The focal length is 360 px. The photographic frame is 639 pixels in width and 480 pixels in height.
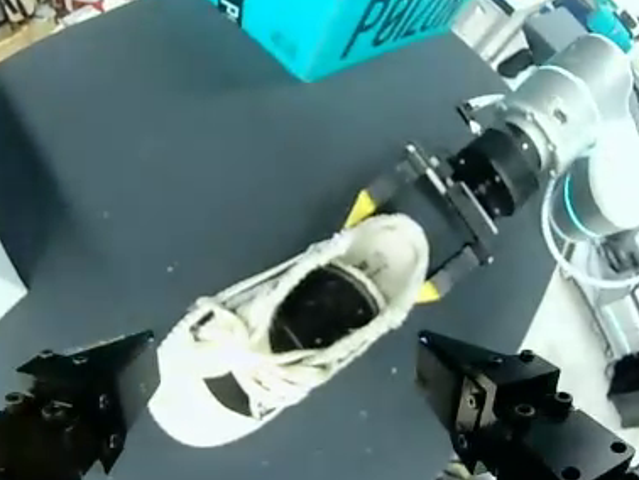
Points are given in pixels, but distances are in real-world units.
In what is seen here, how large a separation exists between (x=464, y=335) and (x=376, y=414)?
5.34 inches

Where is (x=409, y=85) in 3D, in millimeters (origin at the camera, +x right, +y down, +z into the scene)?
(139, -226, 484)

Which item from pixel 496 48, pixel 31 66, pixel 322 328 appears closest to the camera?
pixel 322 328

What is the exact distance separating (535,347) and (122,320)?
1710 millimetres

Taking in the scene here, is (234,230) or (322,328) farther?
(234,230)

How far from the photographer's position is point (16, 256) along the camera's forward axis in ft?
0.735

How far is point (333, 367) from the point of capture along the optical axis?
0.216m

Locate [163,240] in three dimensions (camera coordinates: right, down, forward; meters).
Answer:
(-0.132, 0.002, 0.283)

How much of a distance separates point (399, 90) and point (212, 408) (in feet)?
1.487

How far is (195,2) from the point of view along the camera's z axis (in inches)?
15.57

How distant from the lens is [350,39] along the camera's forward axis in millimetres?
384

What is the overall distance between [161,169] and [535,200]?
0.543m

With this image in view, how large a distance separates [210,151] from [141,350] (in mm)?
276

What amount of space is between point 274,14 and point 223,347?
356 millimetres

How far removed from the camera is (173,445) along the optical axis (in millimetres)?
229

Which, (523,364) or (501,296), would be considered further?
(501,296)

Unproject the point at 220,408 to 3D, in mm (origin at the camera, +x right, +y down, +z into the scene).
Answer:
(-62, 111, 208)

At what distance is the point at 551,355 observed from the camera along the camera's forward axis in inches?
56.76

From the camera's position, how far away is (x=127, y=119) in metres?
0.306

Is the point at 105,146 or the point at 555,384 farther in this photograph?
the point at 105,146

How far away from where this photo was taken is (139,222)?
0.918 ft

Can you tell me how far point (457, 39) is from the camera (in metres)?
0.620

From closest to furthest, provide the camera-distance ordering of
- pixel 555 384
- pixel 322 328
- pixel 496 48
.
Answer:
pixel 555 384 → pixel 322 328 → pixel 496 48
